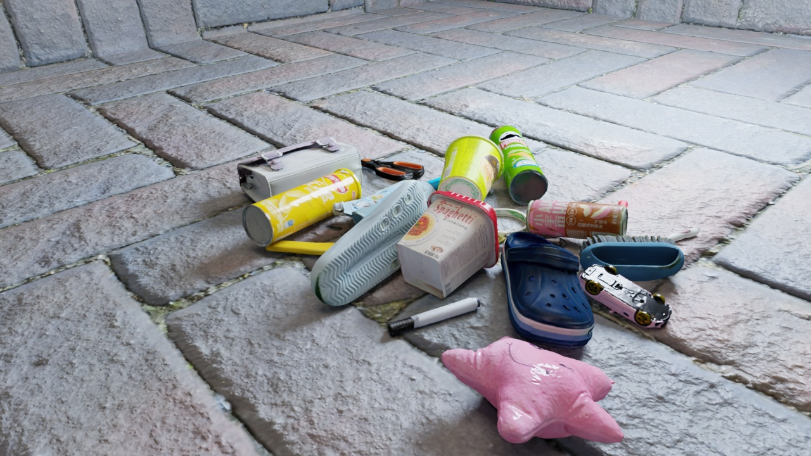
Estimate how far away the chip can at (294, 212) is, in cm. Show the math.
Edge pixels: (245, 231), (360, 184)
Actual size across the view ~ 20.9 cm
Size in pixels = sqrt((360 - 245)**2 + (231 - 184)**2) = 124 px
Focal length ~ 580 px
Distance = focal length * actual size / size in pixels = 580 * 20.9 / 124 = 97.8 cm
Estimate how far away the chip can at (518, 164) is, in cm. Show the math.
Edge pixels: (506, 125), (532, 200)
Actual size across the view ~ 15.4 cm
Size in pixels = sqrt((532 - 506)**2 + (200 - 125)**2) = 79 px
Distance = focal length * actual size / size in pixels = 580 * 15.4 / 79 = 113.1 cm
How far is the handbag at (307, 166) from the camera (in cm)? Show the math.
Edge pixels: (239, 180), (360, 155)
Actual size across the view ~ 23.4 cm
Size in pixels = sqrt((360 - 239)**2 + (180 - 155)**2) = 124 px
Distance = focal length * actual size / size in pixels = 580 * 23.4 / 124 = 109.5 cm
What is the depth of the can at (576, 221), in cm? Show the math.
Edge pixels: (525, 218), (627, 219)
Actual size across the view ~ 16.0 cm
Size in pixels = sqrt((627 - 525)**2 + (219 - 218)**2) = 102 px
Distance = focal length * actual size / size in pixels = 580 * 16.0 / 102 = 91.0 cm
